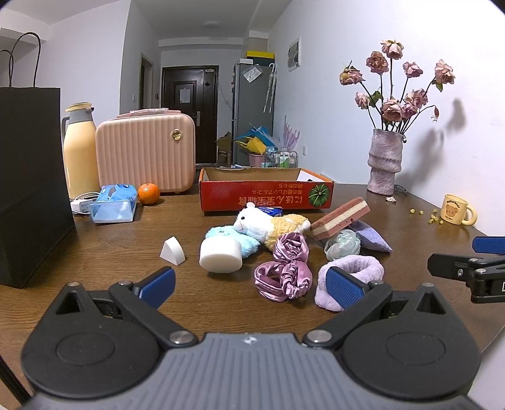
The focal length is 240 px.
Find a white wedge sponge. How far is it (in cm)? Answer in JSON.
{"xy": [171, 250], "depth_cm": 34.8}
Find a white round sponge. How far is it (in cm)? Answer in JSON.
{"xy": [221, 255], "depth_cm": 30.8}
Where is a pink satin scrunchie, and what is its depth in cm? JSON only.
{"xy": [284, 272], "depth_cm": 29.3}
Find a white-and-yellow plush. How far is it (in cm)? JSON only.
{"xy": [268, 222], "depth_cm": 39.3}
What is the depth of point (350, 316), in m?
0.069
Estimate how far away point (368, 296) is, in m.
0.081
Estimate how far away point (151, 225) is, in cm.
48.0
